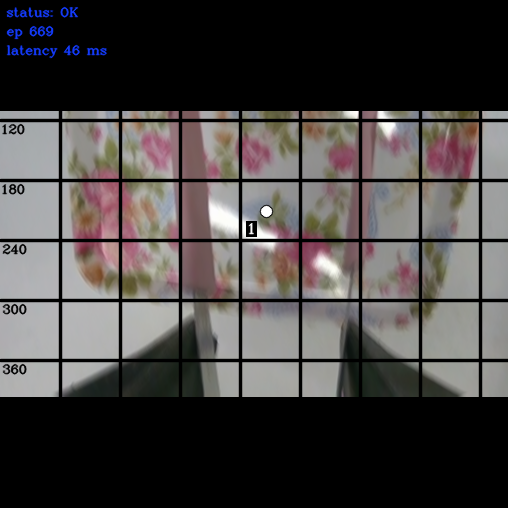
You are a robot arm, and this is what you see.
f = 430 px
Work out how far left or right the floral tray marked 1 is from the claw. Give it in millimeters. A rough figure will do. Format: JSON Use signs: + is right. {"right_mm": -9}
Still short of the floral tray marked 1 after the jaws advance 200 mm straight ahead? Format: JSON {"result": false}
